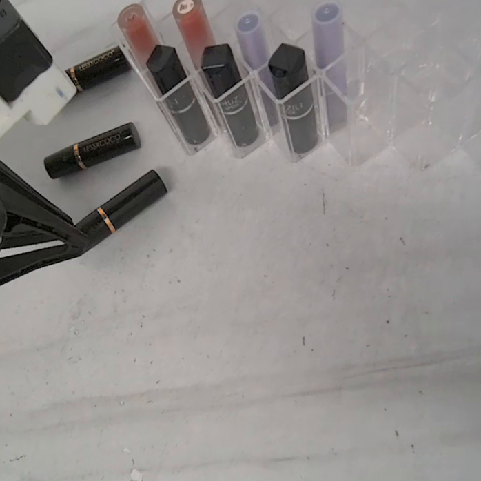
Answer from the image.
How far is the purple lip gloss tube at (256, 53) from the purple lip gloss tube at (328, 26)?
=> 44mm
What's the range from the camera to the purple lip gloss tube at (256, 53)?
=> 278mm
